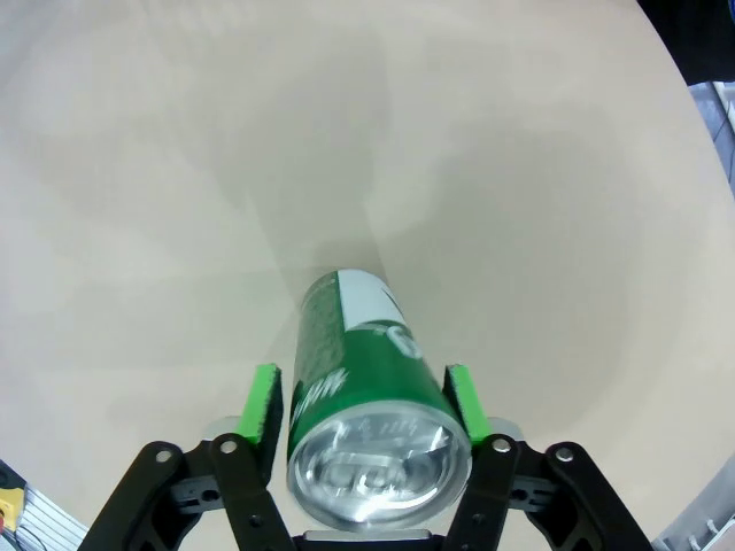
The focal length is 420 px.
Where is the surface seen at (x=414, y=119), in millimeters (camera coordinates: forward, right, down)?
(202, 24, -85)

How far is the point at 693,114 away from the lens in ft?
0.73

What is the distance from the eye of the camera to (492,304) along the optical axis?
23.8 cm

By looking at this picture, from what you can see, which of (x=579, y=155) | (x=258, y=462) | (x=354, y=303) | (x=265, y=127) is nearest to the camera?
(x=258, y=462)

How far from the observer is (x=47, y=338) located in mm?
202

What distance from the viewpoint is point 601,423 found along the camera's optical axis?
0.28 meters

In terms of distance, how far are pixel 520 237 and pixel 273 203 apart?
140 millimetres

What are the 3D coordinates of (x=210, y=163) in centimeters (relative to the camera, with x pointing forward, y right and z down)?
(19.3, -8.0, -6.1)

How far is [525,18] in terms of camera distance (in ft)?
0.63

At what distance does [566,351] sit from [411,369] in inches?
7.38

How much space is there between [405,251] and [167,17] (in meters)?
0.18

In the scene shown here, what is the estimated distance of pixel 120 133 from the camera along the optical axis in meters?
0.18

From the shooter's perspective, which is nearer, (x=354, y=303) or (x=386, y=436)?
(x=386, y=436)

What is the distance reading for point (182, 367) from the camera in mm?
220

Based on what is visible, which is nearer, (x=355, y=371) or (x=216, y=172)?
(x=355, y=371)

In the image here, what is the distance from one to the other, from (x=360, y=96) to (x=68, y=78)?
0.17m

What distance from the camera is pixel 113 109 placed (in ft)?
0.58

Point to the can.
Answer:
(357, 346)
